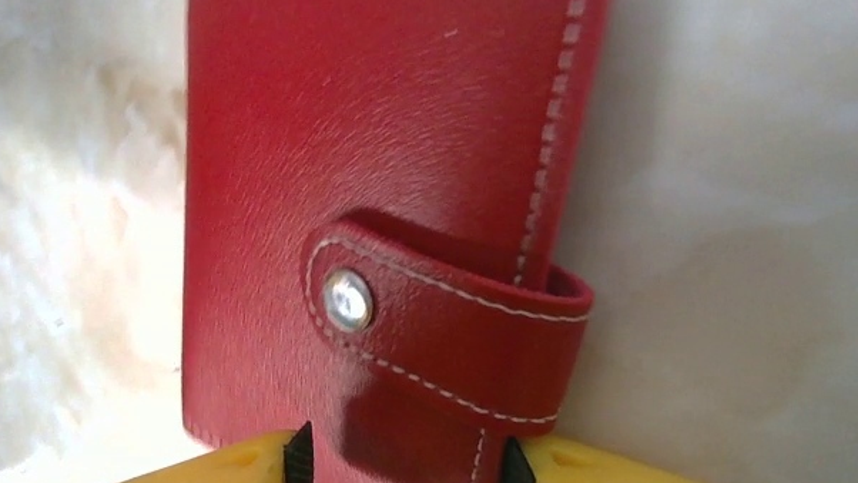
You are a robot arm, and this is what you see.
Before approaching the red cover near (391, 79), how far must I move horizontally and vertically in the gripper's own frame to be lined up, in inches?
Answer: Go 0.1 inches to the left and 2.3 inches up.
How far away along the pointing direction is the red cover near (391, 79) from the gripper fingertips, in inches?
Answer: Close to 0.5 inches.
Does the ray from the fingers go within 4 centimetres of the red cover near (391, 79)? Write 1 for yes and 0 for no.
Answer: 0
